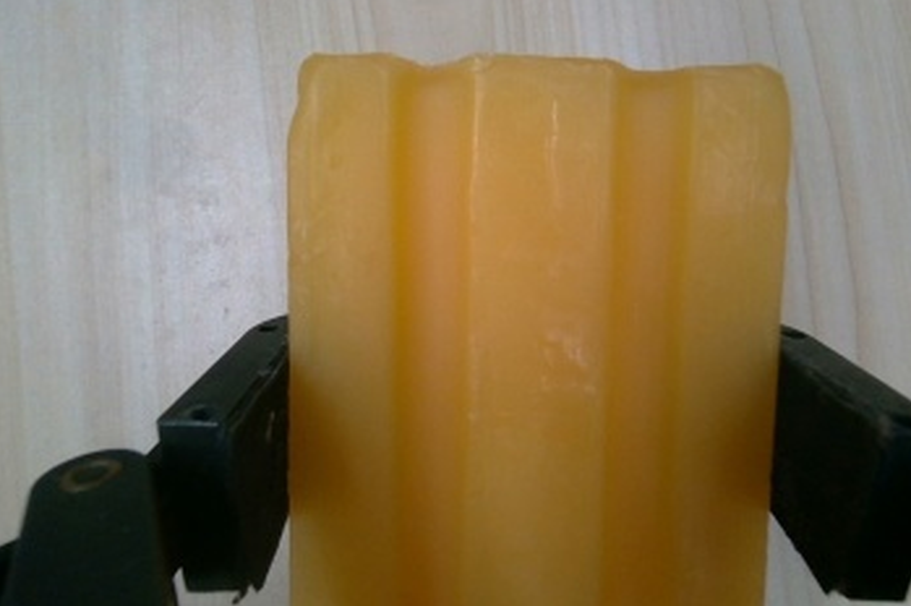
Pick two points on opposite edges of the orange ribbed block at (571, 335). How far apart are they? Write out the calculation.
True span ≈ 6.6 cm
Edges: (291, 335), (776, 335)
Span in the image = 776 − 291 = 485 px
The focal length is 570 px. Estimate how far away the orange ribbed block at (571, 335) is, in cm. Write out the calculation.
Depth = focal length × true span / span in the image = 570 × 6.6 / 485 = 7.8 cm
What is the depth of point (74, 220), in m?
0.180
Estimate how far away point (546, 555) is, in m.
0.074
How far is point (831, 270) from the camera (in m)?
0.184
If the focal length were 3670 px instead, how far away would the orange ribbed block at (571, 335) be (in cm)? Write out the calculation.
Depth = focal length × true span / span in the image = 3670 × 6.6 / 485 = 49.9 cm
